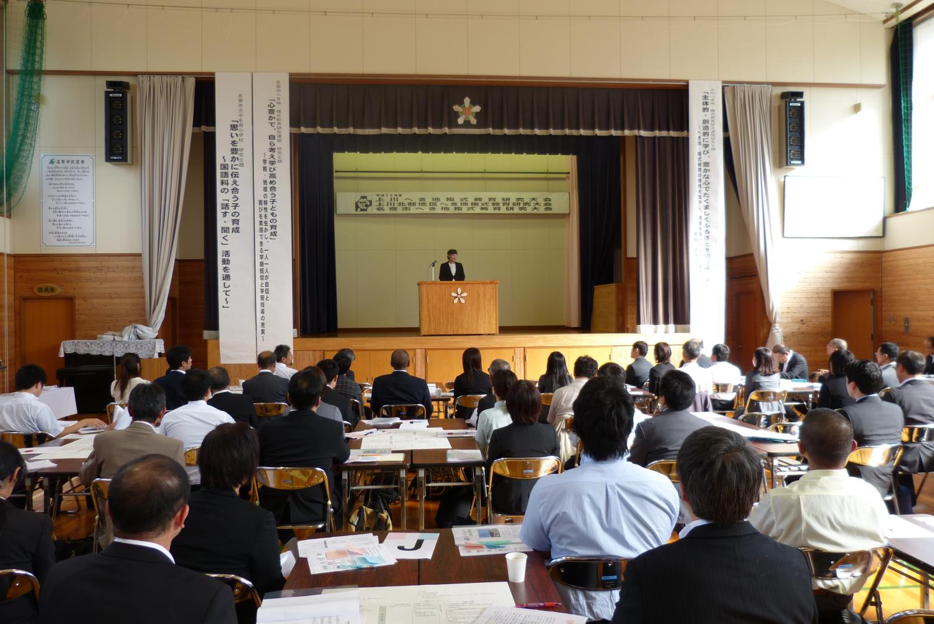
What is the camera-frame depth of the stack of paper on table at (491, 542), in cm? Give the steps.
Edges: (451, 530), (531, 549)
Physical span parallel to the image plane ~ 27.5 cm
Apparent span = sqrt((531 - 451)**2 + (549 - 530)**2) = 82 px
Focal length ~ 670 px
Distance = focal length * physical span / apparent span = 670 * 27.5 / 82 = 224.7 cm
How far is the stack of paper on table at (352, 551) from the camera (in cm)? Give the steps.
Edges: (299, 557), (386, 547)
Physical span parallel to the image plane ~ 27.7 cm
Apparent span = sqrt((386 - 299)**2 + (557 - 547)**2) = 88 px
Distance = focal length * physical span / apparent span = 670 * 27.7 / 88 = 210.9 cm
